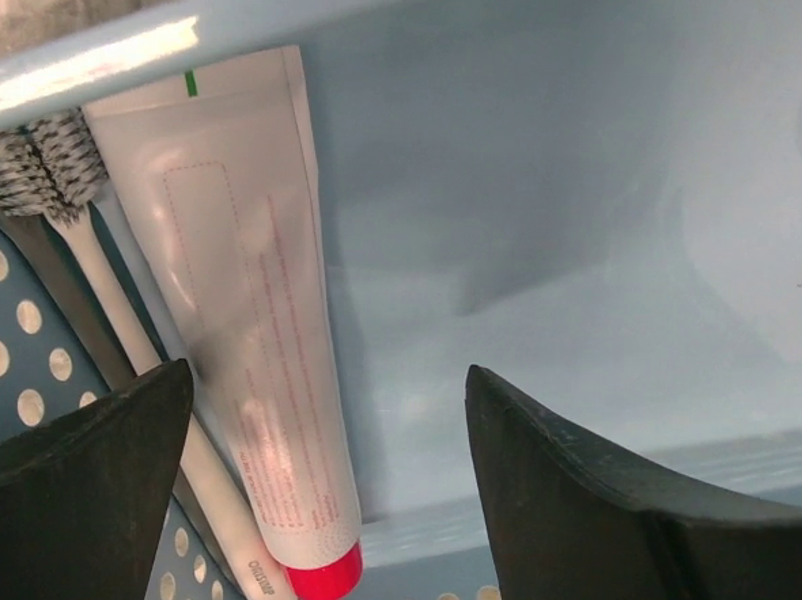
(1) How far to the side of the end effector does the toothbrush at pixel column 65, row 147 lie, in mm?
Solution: 54 mm left.
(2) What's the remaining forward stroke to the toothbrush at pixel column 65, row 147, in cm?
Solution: Around 2.3 cm.
